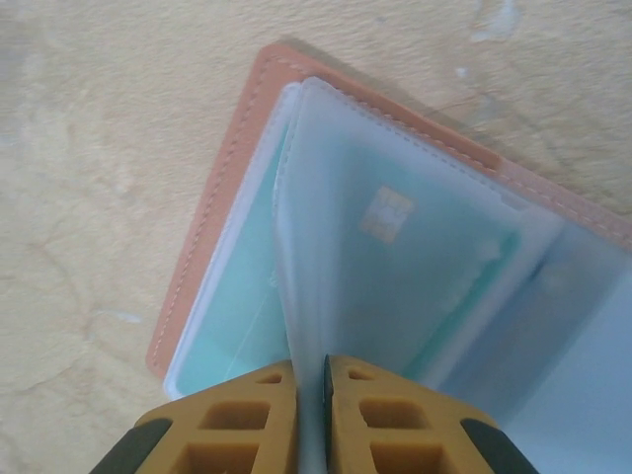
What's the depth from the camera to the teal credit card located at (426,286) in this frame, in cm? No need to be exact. That's 9 centimetres.
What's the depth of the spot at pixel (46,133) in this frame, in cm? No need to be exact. That's 12 centimetres.
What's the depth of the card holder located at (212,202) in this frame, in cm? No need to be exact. That's 11 centimetres.
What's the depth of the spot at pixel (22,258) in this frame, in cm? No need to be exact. That's 14 centimetres.
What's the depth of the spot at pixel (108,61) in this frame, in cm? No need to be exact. That's 11 centimetres.
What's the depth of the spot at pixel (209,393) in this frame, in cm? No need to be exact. That's 7 centimetres.
